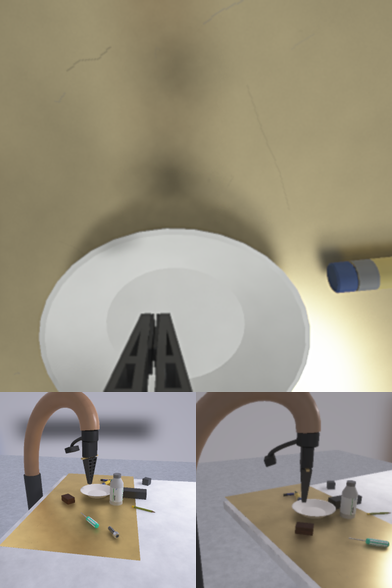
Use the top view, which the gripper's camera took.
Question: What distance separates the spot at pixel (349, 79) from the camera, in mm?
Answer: ~161 mm

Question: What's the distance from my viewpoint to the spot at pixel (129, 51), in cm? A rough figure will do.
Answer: ~15 cm

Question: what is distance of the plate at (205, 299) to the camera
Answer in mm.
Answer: ~195 mm

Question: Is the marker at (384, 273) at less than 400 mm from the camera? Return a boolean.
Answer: True

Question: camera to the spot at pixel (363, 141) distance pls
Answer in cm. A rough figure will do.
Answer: ~17 cm

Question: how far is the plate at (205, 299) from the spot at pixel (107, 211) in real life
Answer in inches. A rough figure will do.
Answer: ~3 in

